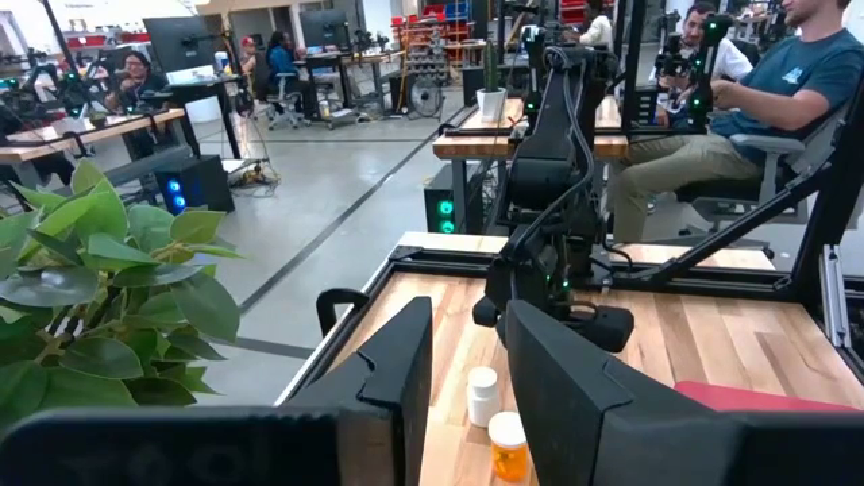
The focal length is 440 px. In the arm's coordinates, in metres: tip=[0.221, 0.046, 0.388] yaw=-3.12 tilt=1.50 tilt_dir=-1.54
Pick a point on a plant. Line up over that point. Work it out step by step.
Plant: at (112, 304)
Going straight down, the gripper lands: below the picture
Gap right in the picture ≈ -0.165 m
Gap up in the picture ≈ 0.082 m
Picture right, in the arm's axes = (cos(yaw), sin(yaw)) = (cos(-3.12), sin(-3.12)) = (-1.000, -0.022)
Picture up, in the arm's axes = (-sin(yaw), cos(yaw)) = (0.022, -1.000)
Move = gap right × picture right + gap up × picture up = -0.165 × (-1.000, -0.022) + 0.082 × (0.022, -1.000) = (0.167, -0.078) m
New position = tip + move = (0.221, 0.046) + (0.167, -0.078) = (0.388, -0.032) m
Length of the move = √(0.167² + (-0.078)²) = 0.184 m
Lined up before moving (within 0.02 m)? 0.184 ≥ 0.02, so no
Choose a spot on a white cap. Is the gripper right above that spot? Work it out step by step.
White cap: at (505, 424)
Going straight down, the gripper lands: below the picture
Gap right in the picture ≈ 0.040 m
Gap up in the picture ≈ 0.267 m
Picture right, in the arm's axes = (cos(yaw), sin(yaw)) = (cos(-3.12), sin(-3.12)) = (-1.000, -0.022)
Picture up, in the arm's axes = (-sin(yaw), cos(yaw)) = (0.022, -1.000)
Move = gap right × picture right + gap up × picture up = 0.040 × (-1.000, -0.022) + 0.267 × (0.022, -1.000) = (-0.034, -0.268) m
New position = tip + move = (0.221, 0.046) + (-0.034, -0.268) = (0.187, -0.222) m
Length of the move = √((-0.034)² + (-0.268)²) = 0.270 m
Lined up (within 0.02 m)? 0.270 ≥ 0.02, so no
